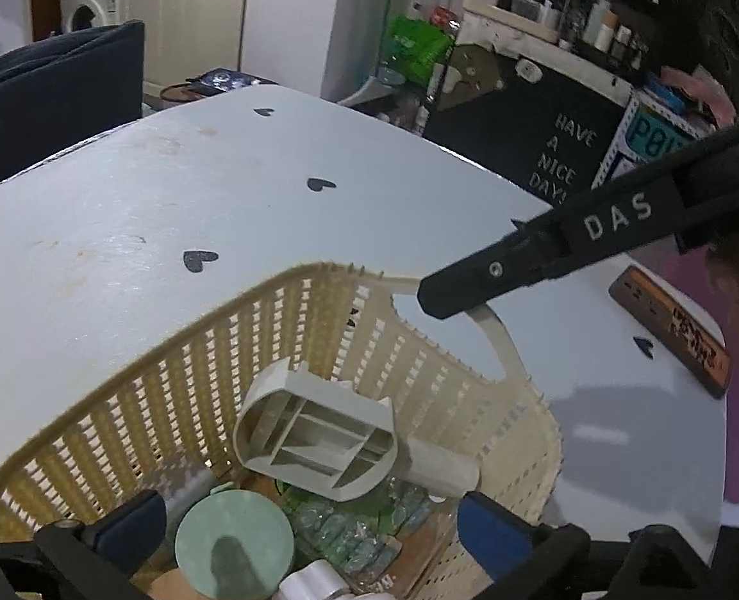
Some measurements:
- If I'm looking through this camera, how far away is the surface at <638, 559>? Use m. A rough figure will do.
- That's 0.07 meters.
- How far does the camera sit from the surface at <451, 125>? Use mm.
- Depth: 1628 millimeters.
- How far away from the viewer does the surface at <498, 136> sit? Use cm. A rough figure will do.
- It's about 155 centimeters away.
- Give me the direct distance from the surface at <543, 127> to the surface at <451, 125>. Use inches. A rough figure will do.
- The distance is about 13 inches.
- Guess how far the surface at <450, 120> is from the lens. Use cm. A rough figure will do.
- Its depth is about 162 centimeters.
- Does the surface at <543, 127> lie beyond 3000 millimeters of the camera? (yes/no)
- no
